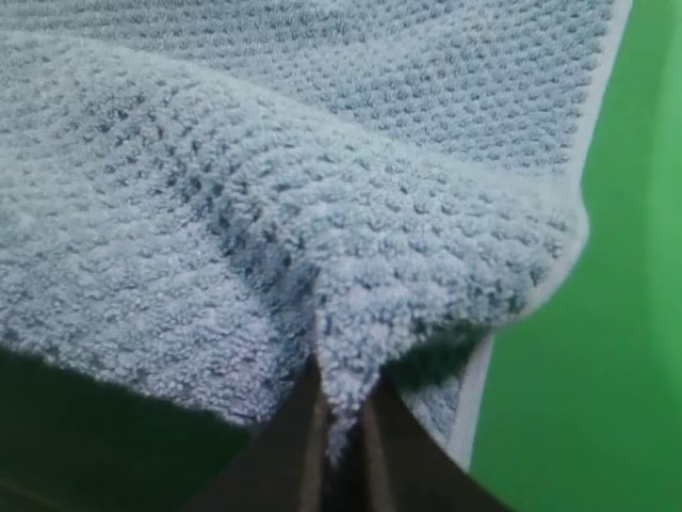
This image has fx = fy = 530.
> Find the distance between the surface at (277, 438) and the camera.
84 mm
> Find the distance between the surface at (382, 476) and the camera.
74 mm
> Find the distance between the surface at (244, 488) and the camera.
70 mm
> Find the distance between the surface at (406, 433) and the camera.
86 mm
